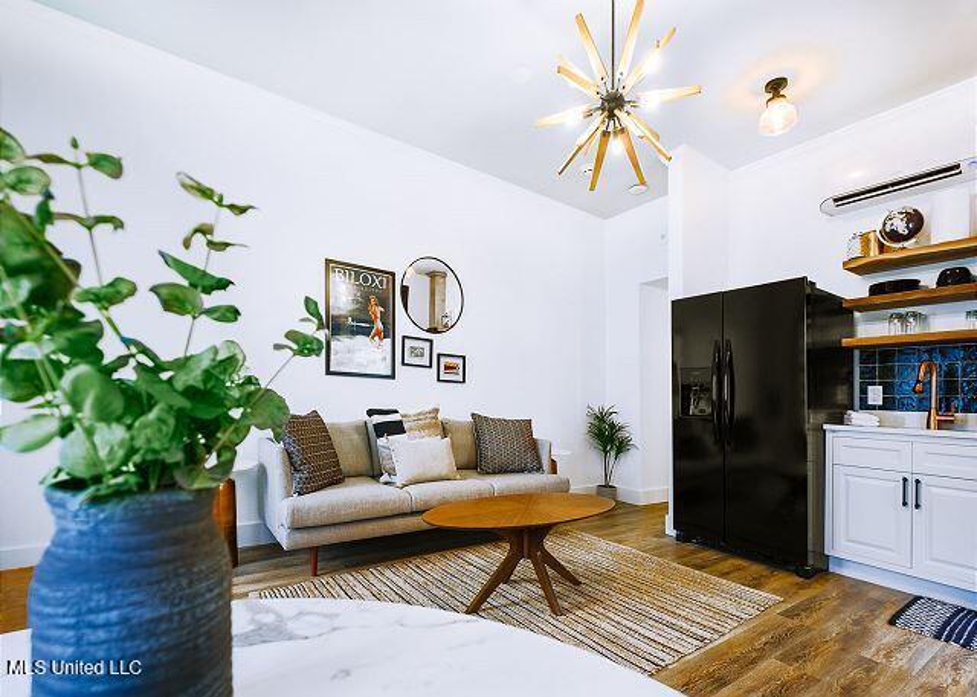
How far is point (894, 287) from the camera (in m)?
3.268
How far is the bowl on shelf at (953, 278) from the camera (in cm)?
305.7
